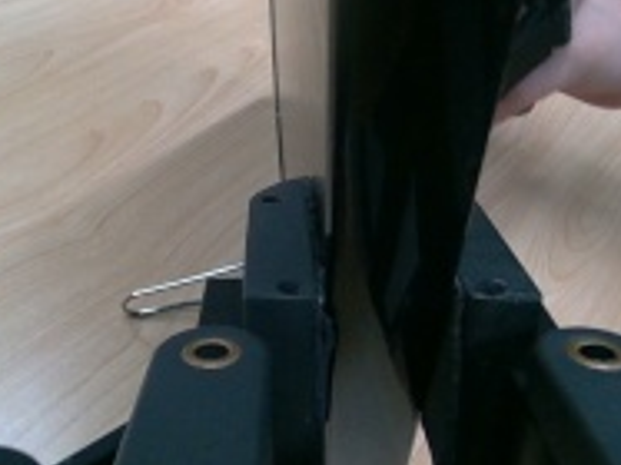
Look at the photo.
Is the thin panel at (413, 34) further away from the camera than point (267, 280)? No
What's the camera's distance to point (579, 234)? Looks like 43.0 cm.
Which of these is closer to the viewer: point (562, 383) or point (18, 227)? Should be point (562, 383).
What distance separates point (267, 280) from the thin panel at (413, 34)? 3.4 cm
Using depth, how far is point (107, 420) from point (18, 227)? About 9.9 cm, straight-line.
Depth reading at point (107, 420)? Around 26.9 cm.
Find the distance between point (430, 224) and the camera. Maybe 7.5 cm.
